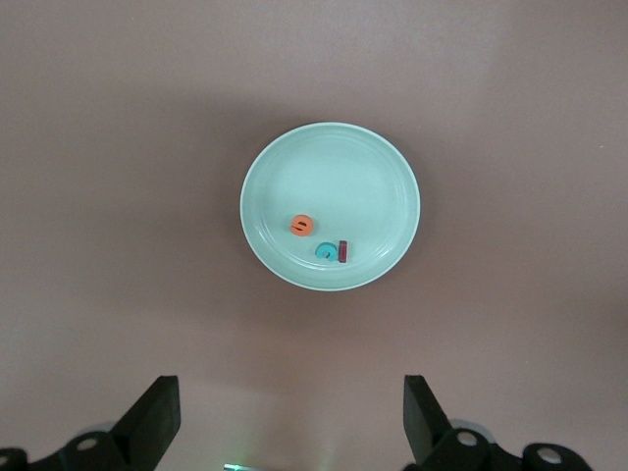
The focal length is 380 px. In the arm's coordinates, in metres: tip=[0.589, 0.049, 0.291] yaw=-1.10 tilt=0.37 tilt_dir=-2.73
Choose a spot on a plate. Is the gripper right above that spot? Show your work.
Plate: pixel (337, 174)
Going straight down, the gripper lands at: (312, 180)
Error right in the image: about 0.027 m
Error up in the image: about 0.007 m
Image right, in the arm's axes = (cos(yaw), sin(yaw)) = (cos(-1.10), sin(-1.10)) = (0.454, -0.891)
Image up, in the arm's axes = (-sin(yaw), cos(yaw)) = (0.891, 0.454)
Move = error right * image right + error up * image up = 0.027 * (0.454, -0.891) + 0.007 * (0.891, 0.454) = (0.018, -0.021) m
Target = tip + move = (0.589, 0.049) + (0.018, -0.021) = (0.607, 0.028) m
Length of the move = sqrt(0.018^2 + (-0.021)^2) = 0.028 m
Lined up (within 0.02 m)? 0.028 >= 0.02, so no
